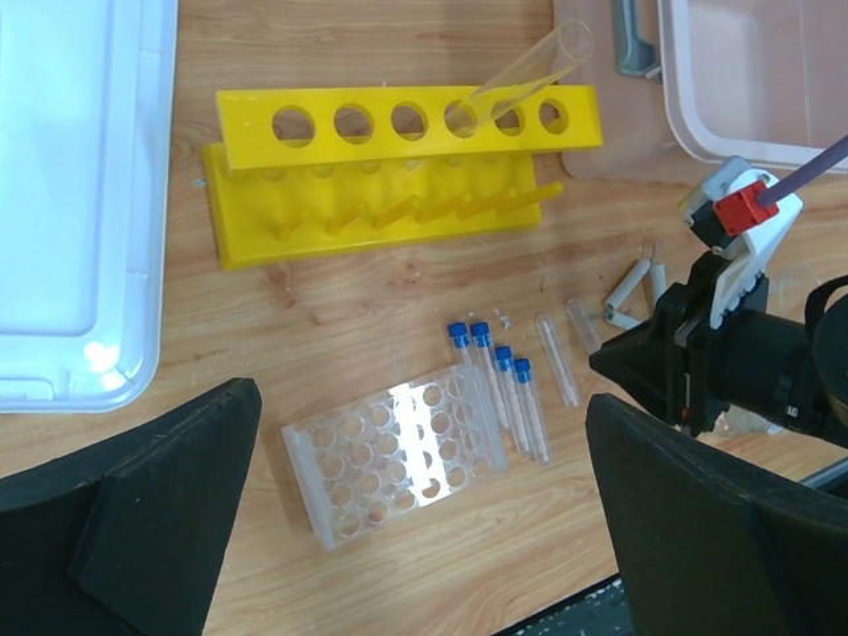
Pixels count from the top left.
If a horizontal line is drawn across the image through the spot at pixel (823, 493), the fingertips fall above it.
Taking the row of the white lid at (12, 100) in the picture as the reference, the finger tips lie below it.
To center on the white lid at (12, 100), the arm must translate left.
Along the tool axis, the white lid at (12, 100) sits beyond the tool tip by 21.0 centimetres.
